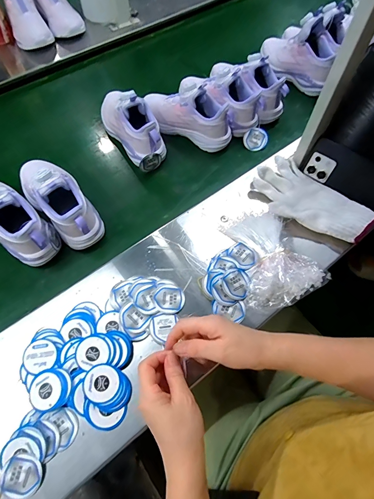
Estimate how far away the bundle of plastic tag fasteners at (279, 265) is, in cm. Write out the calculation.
Edge pixels: (243, 216), (296, 302)
Physical size parallel to the image plane: about 16.6 cm
Size in the image = sqrt((296 - 243)^2 + (302 - 216)^2) = 101 px
Focal length: about 290 px
Distance from the camera = focal length * physical size / size in the image = 290 * 16.6 / 101 = 47.7 cm
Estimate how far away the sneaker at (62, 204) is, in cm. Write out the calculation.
Edge pixels: (27, 162), (97, 242)
Physical size parallel to the image plane: about 18.9 cm
Size in the image = sqrt((97 - 27)^2 + (242 - 162)^2) = 106 px
Distance from the camera = focal length * physical size / size in the image = 290 * 18.9 / 106 = 51.7 cm
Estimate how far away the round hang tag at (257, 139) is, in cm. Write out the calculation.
Edge pixels: (242, 139), (268, 139)
Physical size parallel to the image plane: about 5.8 cm
Size in the image = 268 - 242 = 26 px
Distance from the camera = focal length * physical size / size in the image = 290 * 5.8 / 26 = 64.7 cm
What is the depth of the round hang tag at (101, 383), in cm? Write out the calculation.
Edge pixels: (101, 364), (101, 403)
Physical size parallel to the image plane: about 5.1 cm
Size in the image = 403 - 364 = 39 px
Distance from the camera = focal length * physical size / size in the image = 290 * 5.1 / 39 = 37.9 cm
